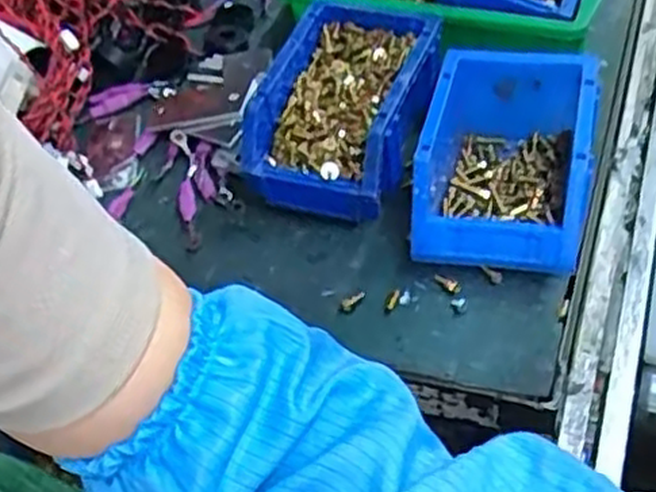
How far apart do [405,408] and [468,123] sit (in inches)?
14.51

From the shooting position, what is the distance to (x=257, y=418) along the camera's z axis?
0.282 metres

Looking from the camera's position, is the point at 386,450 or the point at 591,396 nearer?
the point at 386,450

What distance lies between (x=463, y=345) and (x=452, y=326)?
0.065ft

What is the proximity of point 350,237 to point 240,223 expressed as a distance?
0.085 metres

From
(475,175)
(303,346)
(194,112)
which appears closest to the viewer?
(303,346)

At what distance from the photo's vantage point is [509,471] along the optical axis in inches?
10.98

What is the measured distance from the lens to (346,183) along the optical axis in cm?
55.8

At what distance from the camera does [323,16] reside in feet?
2.110

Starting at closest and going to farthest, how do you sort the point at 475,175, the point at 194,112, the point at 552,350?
1. the point at 552,350
2. the point at 475,175
3. the point at 194,112

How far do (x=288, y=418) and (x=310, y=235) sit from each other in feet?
1.015

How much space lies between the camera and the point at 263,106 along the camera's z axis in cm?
59.0

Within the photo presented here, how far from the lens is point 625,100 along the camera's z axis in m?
0.665

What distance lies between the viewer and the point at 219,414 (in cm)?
26.8

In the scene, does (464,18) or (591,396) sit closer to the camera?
(591,396)

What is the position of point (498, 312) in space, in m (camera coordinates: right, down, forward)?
(0.112, 0.044, 0.515)

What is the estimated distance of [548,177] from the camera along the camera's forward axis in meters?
0.560

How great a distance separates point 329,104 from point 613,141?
0.225 m

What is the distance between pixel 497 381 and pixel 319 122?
9.22 inches

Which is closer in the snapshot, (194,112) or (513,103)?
(513,103)

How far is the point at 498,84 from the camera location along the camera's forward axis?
22.85 inches

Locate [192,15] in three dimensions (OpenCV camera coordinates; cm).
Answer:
(-11.6, -20.0, 76.9)

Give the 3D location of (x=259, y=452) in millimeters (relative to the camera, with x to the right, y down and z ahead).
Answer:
(-24, 72, 277)
